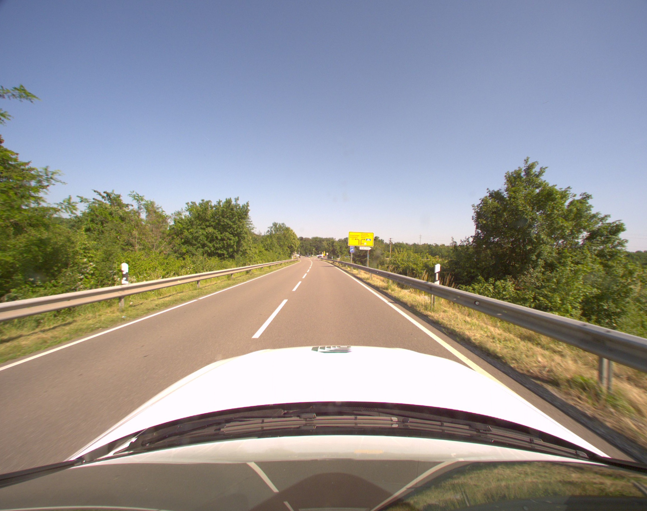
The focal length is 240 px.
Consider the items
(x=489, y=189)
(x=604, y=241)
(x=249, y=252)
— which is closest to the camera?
(x=604, y=241)

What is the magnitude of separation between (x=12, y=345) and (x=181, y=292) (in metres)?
5.87

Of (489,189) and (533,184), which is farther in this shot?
(489,189)

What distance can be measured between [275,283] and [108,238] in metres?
7.27

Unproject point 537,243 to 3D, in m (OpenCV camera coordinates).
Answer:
(8.54, -0.44, 9.88)

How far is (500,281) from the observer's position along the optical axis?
1133cm

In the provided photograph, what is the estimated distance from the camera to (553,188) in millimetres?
10337

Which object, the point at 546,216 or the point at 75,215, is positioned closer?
the point at 75,215

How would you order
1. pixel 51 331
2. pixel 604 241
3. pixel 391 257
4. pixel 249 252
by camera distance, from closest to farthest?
pixel 51 331
pixel 604 241
pixel 391 257
pixel 249 252

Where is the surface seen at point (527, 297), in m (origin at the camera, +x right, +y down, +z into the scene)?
(6.60, 1.40, 8.01)

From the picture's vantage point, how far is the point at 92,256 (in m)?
8.64

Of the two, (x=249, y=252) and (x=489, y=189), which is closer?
(x=489, y=189)

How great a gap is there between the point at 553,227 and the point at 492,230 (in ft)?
7.11

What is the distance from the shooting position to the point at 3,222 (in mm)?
5520

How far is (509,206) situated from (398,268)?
1319 cm

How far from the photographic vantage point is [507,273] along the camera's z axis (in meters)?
11.7

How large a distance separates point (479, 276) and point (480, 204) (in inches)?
132

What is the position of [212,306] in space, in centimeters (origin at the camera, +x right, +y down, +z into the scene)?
(-354, 158, 742)

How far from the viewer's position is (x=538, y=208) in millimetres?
9410

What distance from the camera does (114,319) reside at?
5.84 metres

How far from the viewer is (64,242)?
6883mm

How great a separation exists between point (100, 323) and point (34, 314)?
1.13 m

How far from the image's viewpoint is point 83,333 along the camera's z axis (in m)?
4.93
